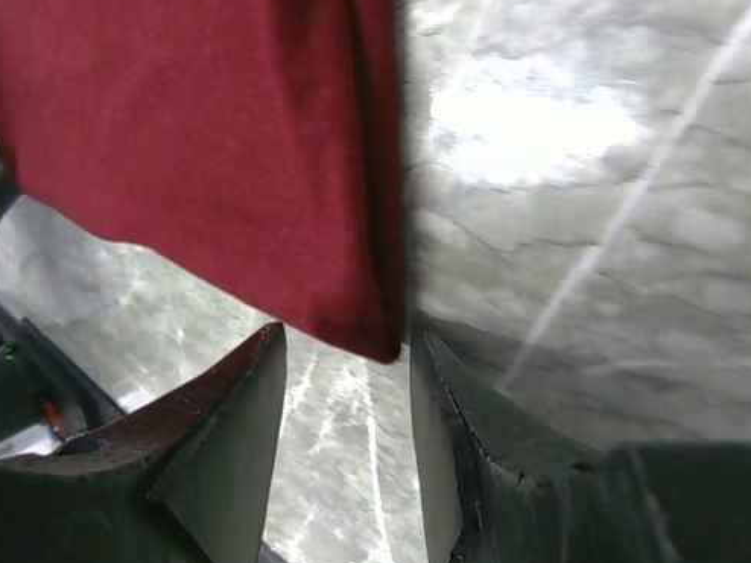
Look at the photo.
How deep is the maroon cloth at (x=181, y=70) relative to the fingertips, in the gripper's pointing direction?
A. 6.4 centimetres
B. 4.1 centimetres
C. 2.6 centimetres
A

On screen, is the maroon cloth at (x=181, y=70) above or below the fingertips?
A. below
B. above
B

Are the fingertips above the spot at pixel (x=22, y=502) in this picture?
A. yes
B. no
A

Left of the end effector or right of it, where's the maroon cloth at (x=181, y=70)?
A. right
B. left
B

